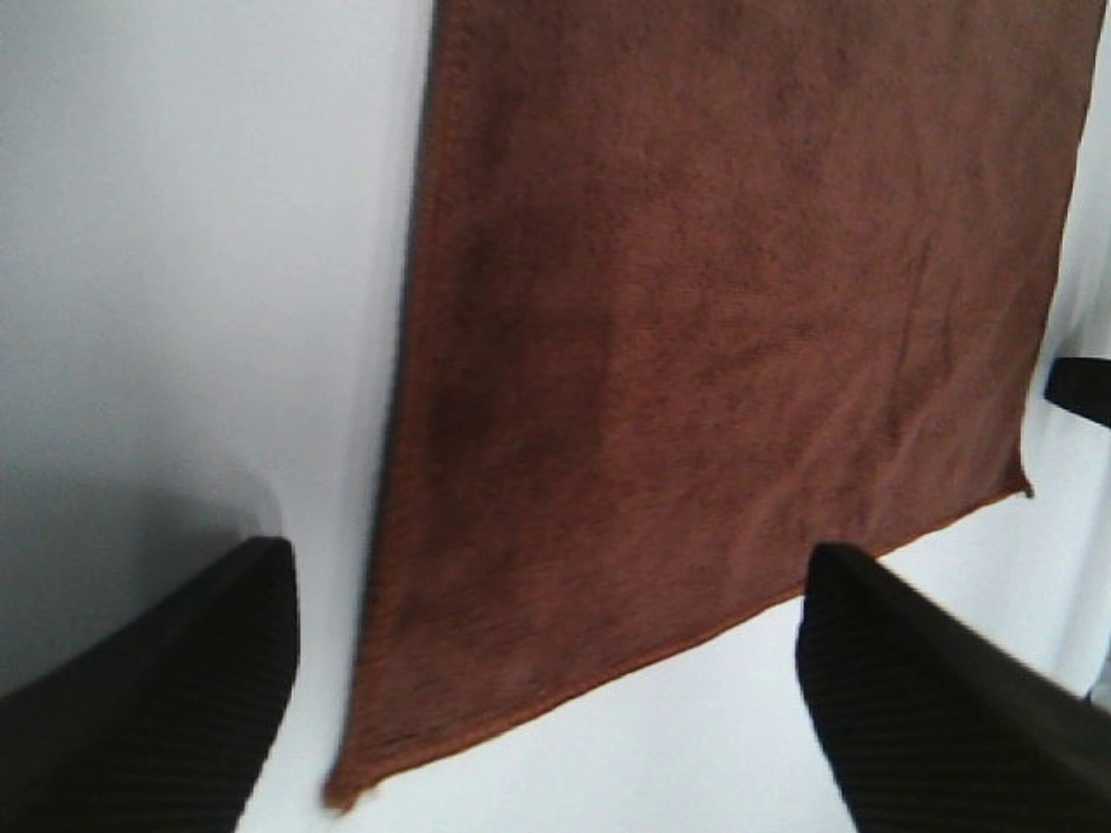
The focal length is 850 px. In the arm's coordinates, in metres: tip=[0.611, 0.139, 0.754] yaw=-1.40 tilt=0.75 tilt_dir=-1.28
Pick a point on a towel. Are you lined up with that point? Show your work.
Towel: pixel (729, 332)
Going straight down, the gripper lands at: (425, 530)
Offset right in the picture ≈ 0.087 m
Offset up in the picture ≈ 0.022 m
Picture right, in the arm's axes = (cos(yaw), sin(yaw)) = (cos(-1.40), sin(-1.40)) = (0.170, -0.985)
Picture up, in the arm's axes = (-sin(yaw), cos(yaw)) = (0.985, 0.170)
Move = offset right × picture right + offset up × picture up = 0.087 × (0.170, -0.985) + 0.022 × (0.985, 0.170) = (0.036, -0.082) m
New position = tip + move = (0.611, 0.139) + (0.036, -0.082) = (0.647, 0.057) m
Length of the move = √(0.036² + (-0.082)²) = 0.090 m
Lined up (within 0.02 m)? 0.090 ≥ 0.02, so no
